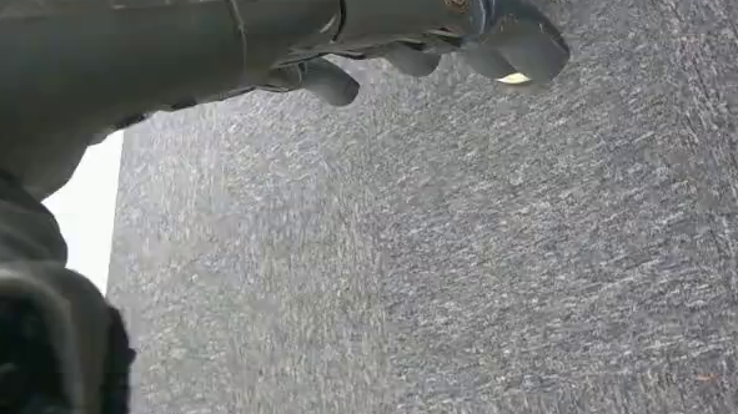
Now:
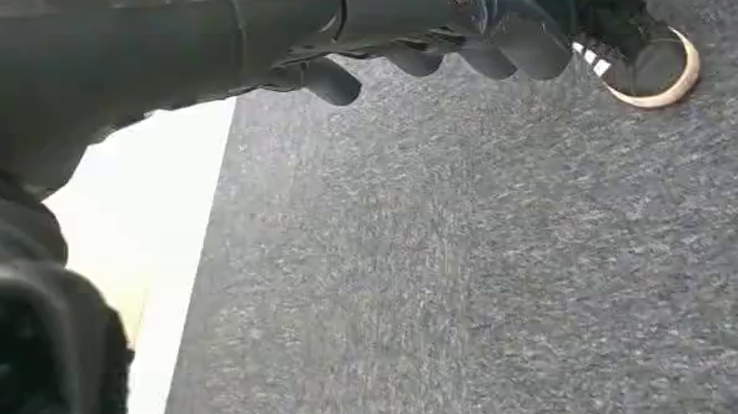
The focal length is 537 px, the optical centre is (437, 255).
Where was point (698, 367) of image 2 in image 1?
[584, 303]
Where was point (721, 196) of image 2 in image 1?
[585, 153]
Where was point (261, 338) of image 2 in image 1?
[184, 357]
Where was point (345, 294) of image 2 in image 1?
[263, 298]
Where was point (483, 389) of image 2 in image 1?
[405, 361]
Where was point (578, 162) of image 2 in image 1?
[464, 140]
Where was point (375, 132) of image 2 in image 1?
[273, 137]
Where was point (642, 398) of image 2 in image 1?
[542, 340]
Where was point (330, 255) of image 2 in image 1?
[244, 262]
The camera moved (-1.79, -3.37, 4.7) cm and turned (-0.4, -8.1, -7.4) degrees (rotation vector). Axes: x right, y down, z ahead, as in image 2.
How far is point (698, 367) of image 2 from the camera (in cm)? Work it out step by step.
Match in image 1: (584, 303)
Lens distortion: small
Without the rotation = (584, 303) rotated by (0.4, 8.1, 7.4) degrees = (661, 326)
Shift in y = 326 - 367 = -41 px
Pixels from centre = 326 - 255 = 71 px
Depth = (focal length × move down - pixels from centre × move ahead) / shift = (537 × (-3.37) - 71 × 4.7) / (-41) = (-1809.69 - 333.7) / (-41) = -2143.39 / (-41) = 52.3 cm
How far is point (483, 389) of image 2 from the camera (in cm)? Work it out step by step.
Match in image 1: (405, 361)
Lens distortion: small
Without the rotation = (405, 361) rotated by (0.4, 8.1, 7.4) degrees = (468, 357)
Shift in y = 357 - 389 = -32 px
Pixels from centre = 357 - 255 = 102 px
Depth = (focal length × move down - pixels from centre × move ahead) / shift = (537 × (-3.37) - 102 × 4.7) / (-32) = (-1809.69 - 479.4) / (-32) = -2289.09 / (-32) = 71.5 cm
